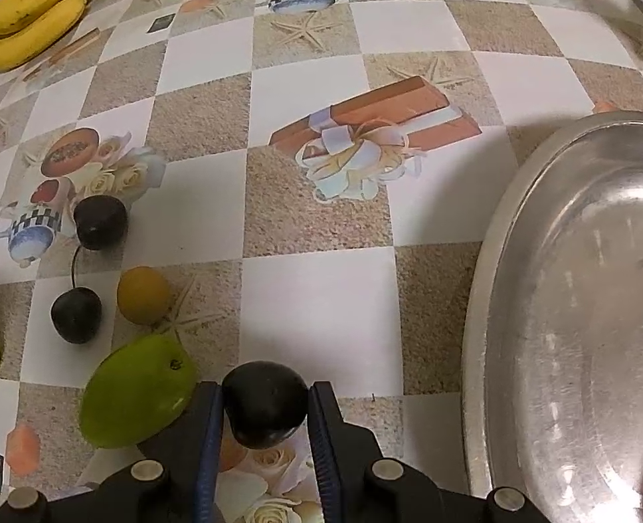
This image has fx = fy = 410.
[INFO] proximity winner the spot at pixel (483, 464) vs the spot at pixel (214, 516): the spot at pixel (483, 464)
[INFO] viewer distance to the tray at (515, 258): 138 mm
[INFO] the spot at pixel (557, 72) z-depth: 195 mm
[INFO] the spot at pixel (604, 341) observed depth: 140 mm
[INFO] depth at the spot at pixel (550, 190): 146 mm
